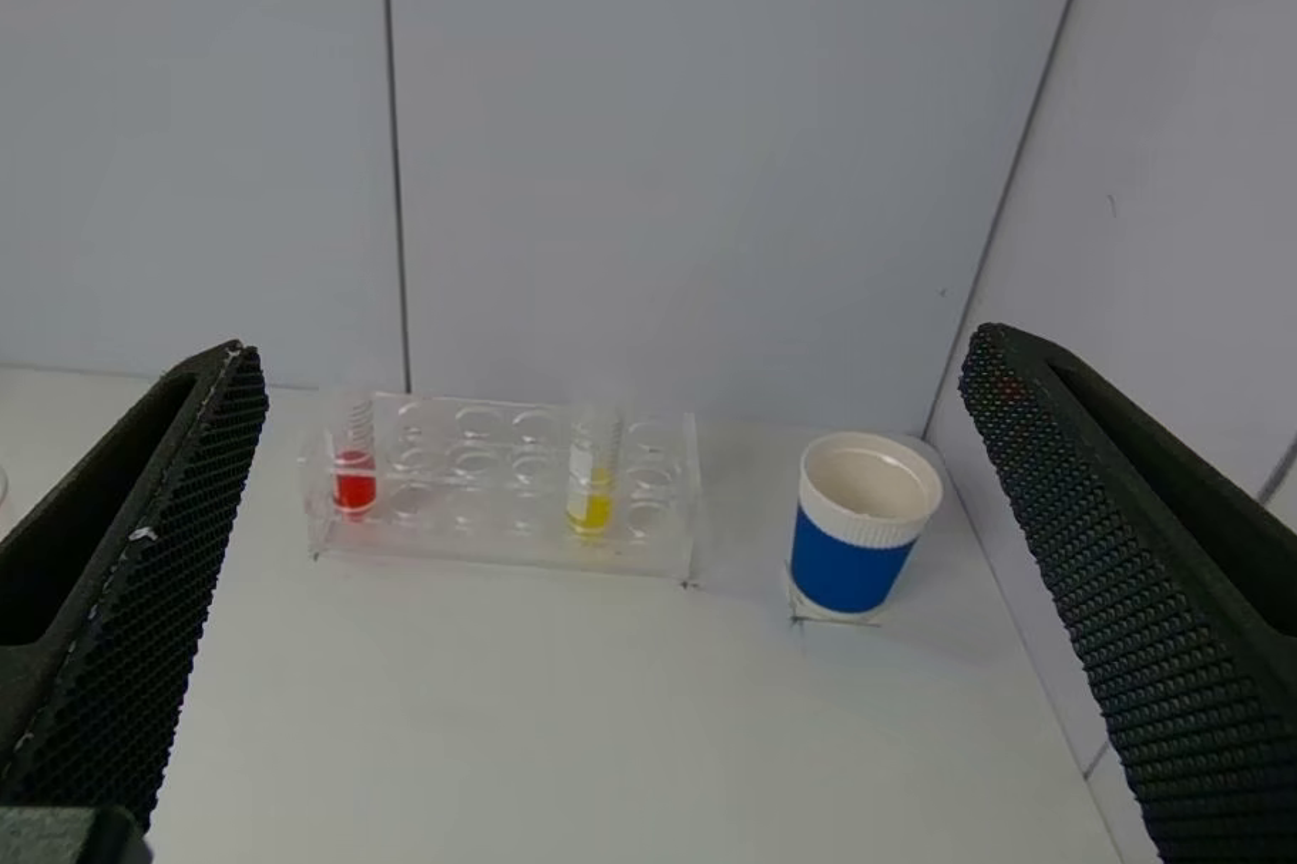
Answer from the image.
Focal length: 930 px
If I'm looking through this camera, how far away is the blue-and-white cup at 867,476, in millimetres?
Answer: The camera is 537 mm from the blue-and-white cup at 867,476.
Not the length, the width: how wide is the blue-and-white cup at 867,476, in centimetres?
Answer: Probably around 6.5 cm.
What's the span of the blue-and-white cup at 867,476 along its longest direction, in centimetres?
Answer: Estimated 10.6 cm.
